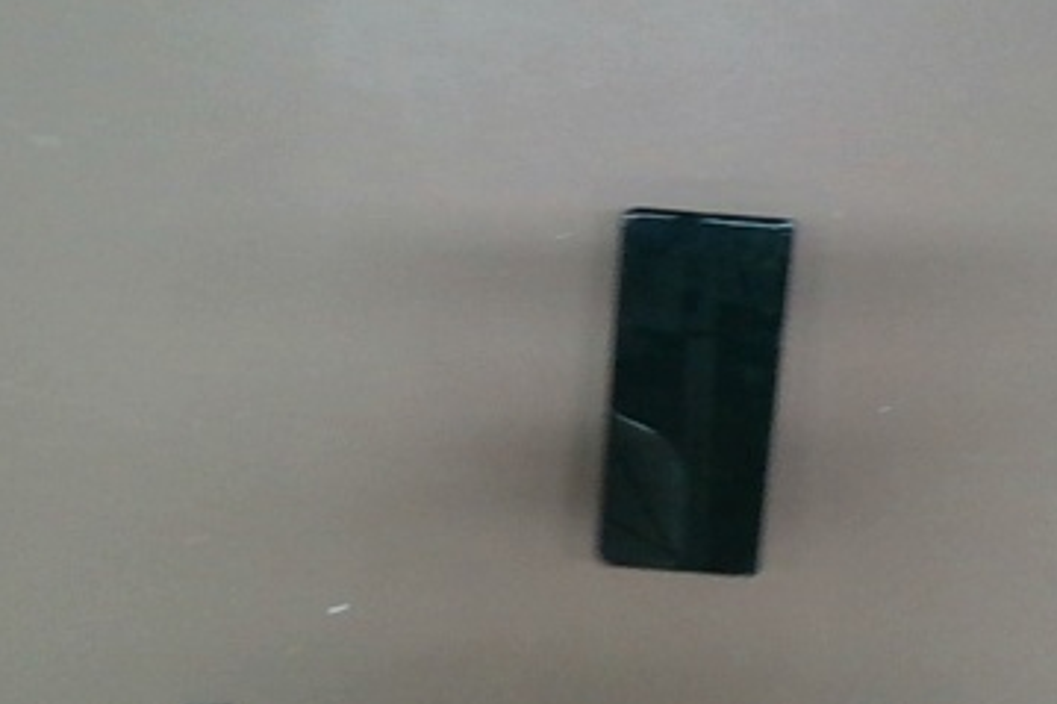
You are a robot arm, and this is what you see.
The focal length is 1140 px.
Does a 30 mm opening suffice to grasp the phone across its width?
nope
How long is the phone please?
156 mm
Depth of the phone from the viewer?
486 mm
